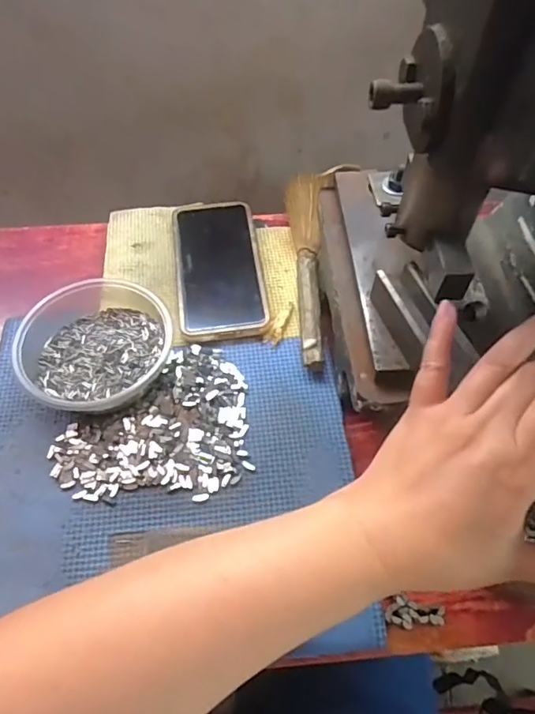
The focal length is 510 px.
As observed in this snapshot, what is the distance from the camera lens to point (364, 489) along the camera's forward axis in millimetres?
262

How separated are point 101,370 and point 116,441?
55mm

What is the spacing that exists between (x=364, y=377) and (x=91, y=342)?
0.709 feet

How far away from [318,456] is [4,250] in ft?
1.18

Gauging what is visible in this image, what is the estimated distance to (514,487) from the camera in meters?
0.23

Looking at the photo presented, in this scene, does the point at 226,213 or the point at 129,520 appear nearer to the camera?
the point at 129,520

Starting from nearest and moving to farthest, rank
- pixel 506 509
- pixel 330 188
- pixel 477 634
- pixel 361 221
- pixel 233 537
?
pixel 506 509
pixel 233 537
pixel 477 634
pixel 361 221
pixel 330 188

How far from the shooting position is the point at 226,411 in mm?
388

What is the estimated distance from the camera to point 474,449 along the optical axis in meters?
0.24

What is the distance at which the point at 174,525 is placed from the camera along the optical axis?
349 mm

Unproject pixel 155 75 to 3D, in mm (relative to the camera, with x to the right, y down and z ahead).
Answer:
(-128, -323, 581)

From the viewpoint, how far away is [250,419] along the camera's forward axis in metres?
0.39

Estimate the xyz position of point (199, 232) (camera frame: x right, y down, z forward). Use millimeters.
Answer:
(-67, -121, 493)

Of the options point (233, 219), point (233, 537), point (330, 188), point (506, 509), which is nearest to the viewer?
point (506, 509)

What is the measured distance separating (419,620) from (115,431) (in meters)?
0.24

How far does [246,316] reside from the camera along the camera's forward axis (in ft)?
1.43

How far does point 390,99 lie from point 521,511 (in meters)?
0.21

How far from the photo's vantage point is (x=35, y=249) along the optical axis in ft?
1.64

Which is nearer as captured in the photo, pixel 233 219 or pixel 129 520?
pixel 129 520

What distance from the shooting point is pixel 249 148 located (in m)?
0.64

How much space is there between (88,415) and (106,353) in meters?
0.05

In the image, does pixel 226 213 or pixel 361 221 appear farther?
pixel 226 213

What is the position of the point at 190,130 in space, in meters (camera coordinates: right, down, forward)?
(-0.096, -0.284, 0.635)
